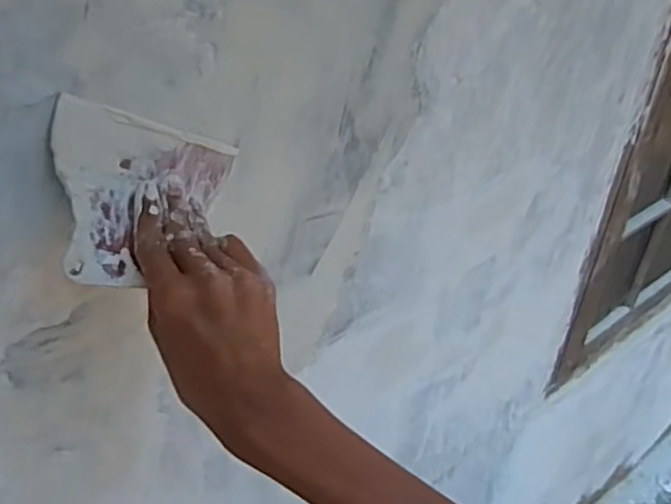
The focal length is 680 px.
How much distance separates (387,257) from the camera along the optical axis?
627mm

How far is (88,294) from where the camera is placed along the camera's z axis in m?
0.441

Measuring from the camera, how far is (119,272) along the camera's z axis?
0.386 metres

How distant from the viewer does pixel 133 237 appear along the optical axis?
0.398m

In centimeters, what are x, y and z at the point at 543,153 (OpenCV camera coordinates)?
(21.9, -10.3, 71.4)

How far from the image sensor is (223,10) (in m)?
0.398

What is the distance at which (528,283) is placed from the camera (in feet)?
2.867

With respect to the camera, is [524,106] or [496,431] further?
[496,431]

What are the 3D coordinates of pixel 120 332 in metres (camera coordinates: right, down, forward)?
(-0.149, 0.056, 0.471)

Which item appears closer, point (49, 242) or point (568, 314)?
point (49, 242)

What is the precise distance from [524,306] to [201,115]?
602 millimetres

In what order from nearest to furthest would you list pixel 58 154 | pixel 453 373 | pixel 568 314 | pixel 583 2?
pixel 58 154 < pixel 583 2 < pixel 453 373 < pixel 568 314

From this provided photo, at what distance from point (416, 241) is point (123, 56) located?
1.139 ft

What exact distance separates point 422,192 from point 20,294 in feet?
1.133

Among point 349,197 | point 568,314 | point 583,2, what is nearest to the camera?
point 349,197

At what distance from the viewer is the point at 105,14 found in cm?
35.8

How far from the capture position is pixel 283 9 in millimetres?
422

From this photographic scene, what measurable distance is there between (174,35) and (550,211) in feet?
1.783

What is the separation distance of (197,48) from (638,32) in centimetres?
53.7

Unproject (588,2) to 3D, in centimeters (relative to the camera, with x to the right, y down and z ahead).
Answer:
(23.5, -23.1, 62.9)

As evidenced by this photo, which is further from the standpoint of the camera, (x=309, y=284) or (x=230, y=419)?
(x=309, y=284)

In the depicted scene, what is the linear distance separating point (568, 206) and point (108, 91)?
0.608 metres

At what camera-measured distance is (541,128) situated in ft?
2.255
